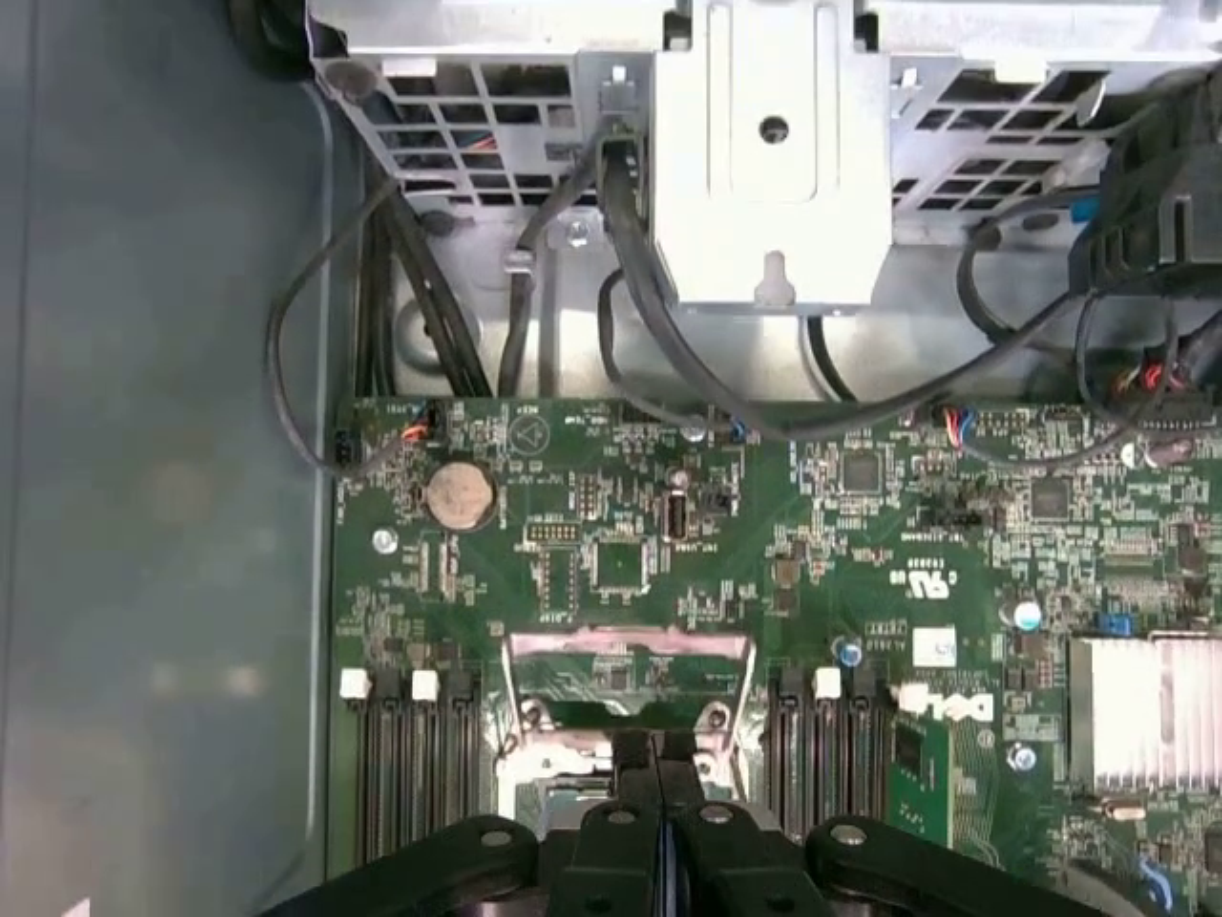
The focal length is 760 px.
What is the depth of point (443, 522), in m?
0.227
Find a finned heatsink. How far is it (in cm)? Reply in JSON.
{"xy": [1146, 713], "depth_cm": 21.8}
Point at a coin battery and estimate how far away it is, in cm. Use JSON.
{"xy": [461, 497], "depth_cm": 22.7}
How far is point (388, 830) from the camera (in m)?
0.227
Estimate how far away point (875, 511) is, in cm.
23.2
